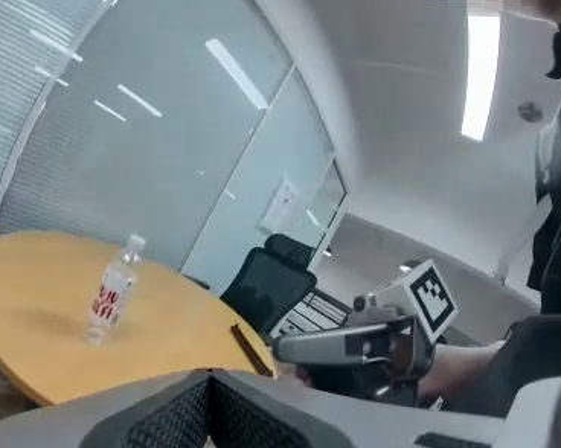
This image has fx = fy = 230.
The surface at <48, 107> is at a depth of 56.8 centimeters.
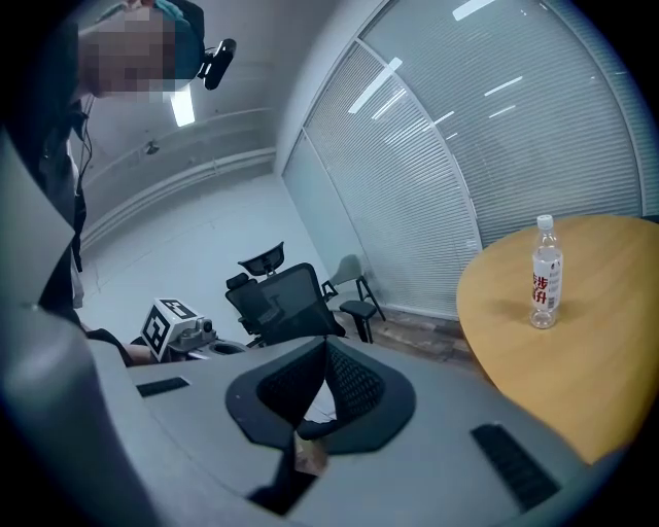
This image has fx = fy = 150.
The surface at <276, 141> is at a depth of 206.1 centimeters.
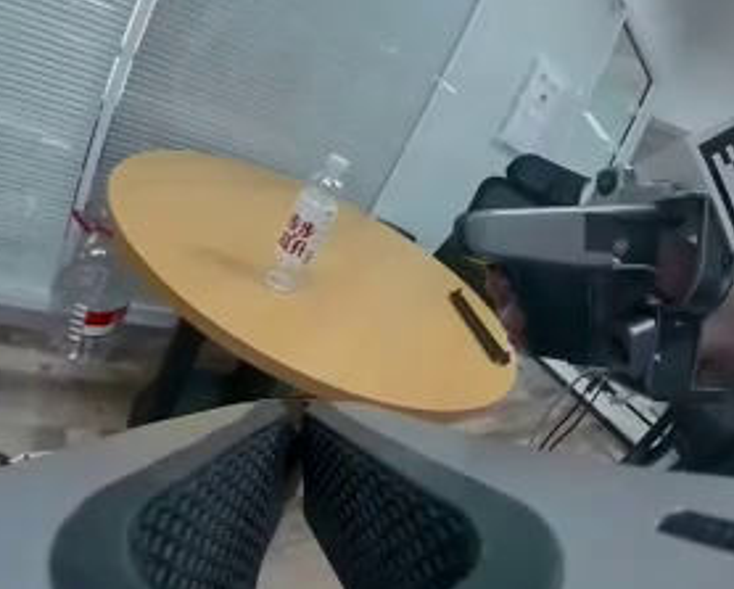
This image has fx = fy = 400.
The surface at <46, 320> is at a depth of 112.1 centimeters.
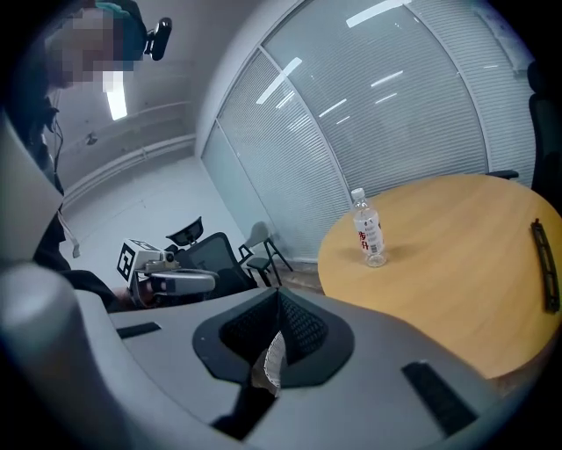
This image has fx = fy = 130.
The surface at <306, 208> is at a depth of 137.5 centimeters.
